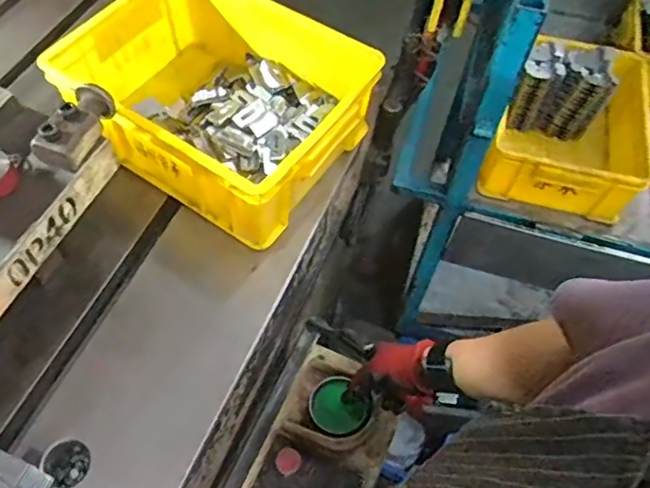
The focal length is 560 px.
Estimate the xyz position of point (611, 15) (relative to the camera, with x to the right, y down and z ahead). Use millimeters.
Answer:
(652, -520, 1301)

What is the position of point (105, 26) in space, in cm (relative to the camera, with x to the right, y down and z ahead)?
(-28.2, -28.0, 70.6)

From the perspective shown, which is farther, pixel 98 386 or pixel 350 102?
pixel 350 102

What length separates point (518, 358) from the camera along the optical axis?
20.97 inches

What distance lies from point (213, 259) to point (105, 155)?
0.168 meters

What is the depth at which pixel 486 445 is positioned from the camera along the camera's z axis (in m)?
0.316

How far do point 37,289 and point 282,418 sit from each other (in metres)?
0.331

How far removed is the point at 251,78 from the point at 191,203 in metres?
0.196

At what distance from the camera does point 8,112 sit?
57.9 centimetres

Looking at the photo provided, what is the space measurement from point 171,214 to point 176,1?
33.1cm

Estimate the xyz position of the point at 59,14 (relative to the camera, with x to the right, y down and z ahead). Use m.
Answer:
(-0.405, -0.350, 0.837)

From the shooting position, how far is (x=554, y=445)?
27.7 centimetres

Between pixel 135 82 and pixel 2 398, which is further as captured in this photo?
pixel 135 82

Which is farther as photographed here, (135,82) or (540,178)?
(540,178)

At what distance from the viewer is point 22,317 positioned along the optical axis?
603 mm

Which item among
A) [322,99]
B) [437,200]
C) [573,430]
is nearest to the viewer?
[573,430]

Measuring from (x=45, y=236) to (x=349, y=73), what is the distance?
41.4 cm

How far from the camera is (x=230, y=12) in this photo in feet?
2.502

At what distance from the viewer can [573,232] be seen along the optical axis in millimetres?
1039

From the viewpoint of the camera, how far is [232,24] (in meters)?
0.775

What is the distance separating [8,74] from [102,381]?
47.0 cm

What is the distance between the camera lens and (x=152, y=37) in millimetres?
771

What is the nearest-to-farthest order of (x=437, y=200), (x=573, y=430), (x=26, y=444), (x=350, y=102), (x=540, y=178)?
(x=573, y=430), (x=26, y=444), (x=350, y=102), (x=540, y=178), (x=437, y=200)
